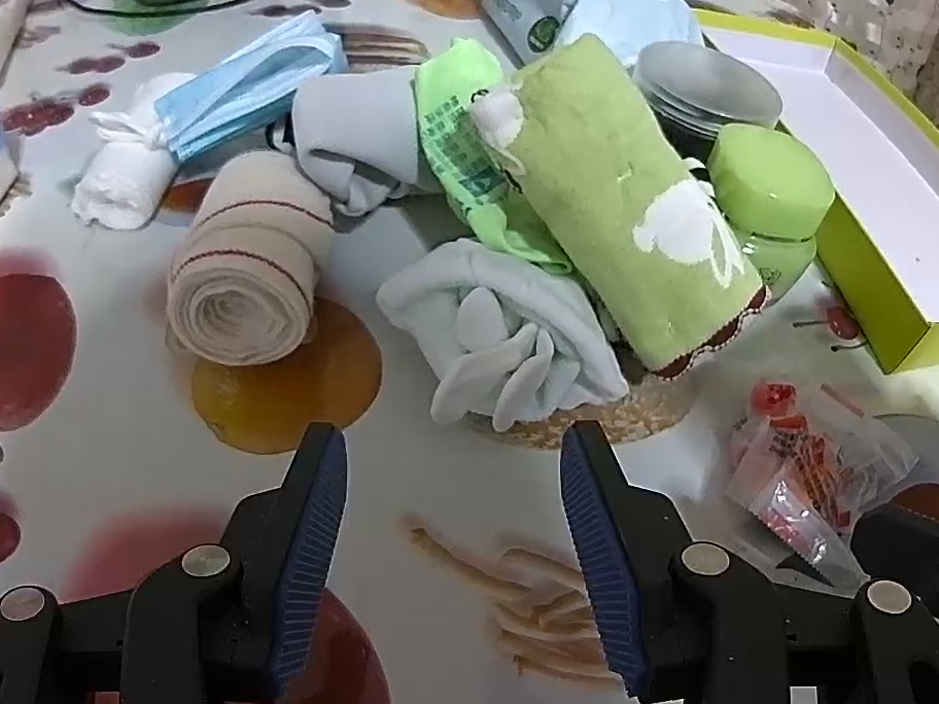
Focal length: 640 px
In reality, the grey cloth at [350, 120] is 4.3 centimeters wide.
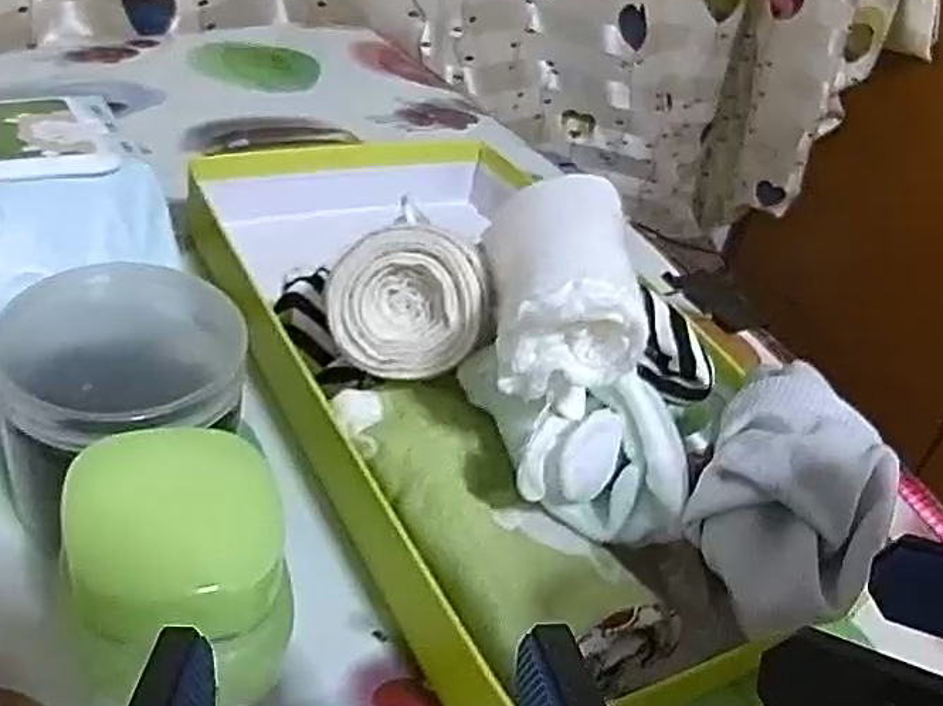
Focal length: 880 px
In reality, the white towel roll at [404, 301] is 4.7 centimeters wide.
